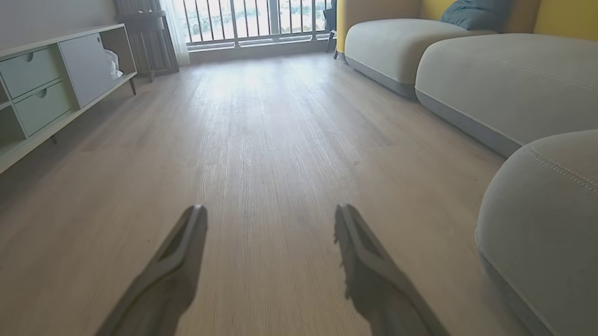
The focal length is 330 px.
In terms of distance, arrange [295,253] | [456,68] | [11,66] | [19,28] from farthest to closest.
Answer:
1. [19,28]
2. [456,68]
3. [11,66]
4. [295,253]

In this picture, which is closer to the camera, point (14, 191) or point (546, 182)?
point (546, 182)

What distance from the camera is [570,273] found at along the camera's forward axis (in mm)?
474

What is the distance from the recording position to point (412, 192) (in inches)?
43.04

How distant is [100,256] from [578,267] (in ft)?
3.44

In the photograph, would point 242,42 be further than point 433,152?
Yes

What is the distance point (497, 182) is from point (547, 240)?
14.2 cm

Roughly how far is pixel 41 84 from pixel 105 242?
843 millimetres

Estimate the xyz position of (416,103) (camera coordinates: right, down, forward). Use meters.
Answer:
(0.649, -0.362, 1.889)

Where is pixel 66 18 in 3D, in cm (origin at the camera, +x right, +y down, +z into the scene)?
(-157.7, -101.9, 213.2)

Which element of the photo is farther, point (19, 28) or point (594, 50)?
point (19, 28)

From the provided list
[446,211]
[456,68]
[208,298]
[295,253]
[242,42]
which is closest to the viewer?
[208,298]

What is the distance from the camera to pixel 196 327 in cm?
67.6

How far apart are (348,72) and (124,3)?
7.108 feet

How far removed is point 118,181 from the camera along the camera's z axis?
1.27m

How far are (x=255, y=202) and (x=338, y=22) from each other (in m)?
2.34

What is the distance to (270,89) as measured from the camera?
2.37 m

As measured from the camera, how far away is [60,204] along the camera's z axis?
1.14 m

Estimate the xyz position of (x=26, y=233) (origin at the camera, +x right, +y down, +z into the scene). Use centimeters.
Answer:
(-88.4, 21.3, 100.1)

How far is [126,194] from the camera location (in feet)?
3.88

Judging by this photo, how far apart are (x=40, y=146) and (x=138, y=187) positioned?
0.90m

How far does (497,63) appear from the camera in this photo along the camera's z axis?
120.4cm

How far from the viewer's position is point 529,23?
5.405 ft
